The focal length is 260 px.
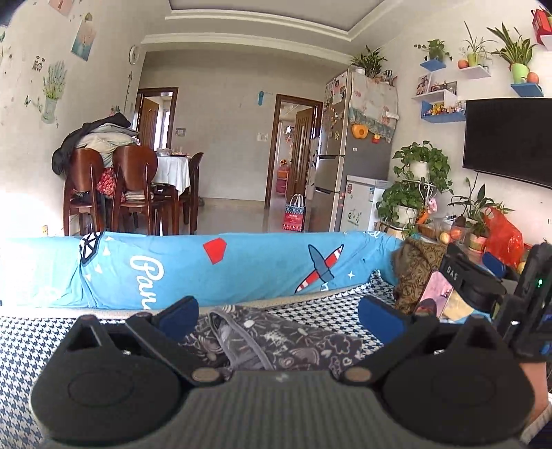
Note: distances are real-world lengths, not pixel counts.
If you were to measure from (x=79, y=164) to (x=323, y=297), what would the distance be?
181.6 centimetres

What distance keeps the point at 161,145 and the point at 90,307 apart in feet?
13.716

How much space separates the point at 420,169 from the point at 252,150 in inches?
123.13

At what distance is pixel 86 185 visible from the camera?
145.9cm

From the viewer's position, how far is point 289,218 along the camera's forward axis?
3.120 m

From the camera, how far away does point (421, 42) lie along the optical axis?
1.639 metres

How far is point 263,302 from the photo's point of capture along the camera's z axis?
664mm

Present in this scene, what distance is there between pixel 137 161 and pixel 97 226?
0.549 m

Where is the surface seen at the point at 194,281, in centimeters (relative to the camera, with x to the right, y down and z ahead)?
(-21.5, 10.5, 60.2)

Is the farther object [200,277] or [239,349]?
[200,277]

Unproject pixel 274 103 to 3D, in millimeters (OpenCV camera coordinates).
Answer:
(-135, -2351, 4051)

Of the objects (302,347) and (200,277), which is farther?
(200,277)

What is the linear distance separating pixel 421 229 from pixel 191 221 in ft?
6.859

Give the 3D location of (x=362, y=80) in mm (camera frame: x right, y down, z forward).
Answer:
(813, -1582, 2145)

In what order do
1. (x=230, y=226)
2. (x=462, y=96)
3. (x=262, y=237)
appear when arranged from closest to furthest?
(x=262, y=237)
(x=462, y=96)
(x=230, y=226)

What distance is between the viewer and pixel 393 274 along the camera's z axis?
0.772m

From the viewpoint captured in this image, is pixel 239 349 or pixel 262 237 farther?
pixel 262 237

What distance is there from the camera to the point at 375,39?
216.1cm

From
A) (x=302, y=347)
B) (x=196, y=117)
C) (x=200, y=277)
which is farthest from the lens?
(x=196, y=117)

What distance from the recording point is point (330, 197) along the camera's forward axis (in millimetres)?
2541

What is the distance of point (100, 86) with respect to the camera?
1.675 metres

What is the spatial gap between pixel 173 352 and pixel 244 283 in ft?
1.960

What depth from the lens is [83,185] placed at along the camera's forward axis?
4.763 feet
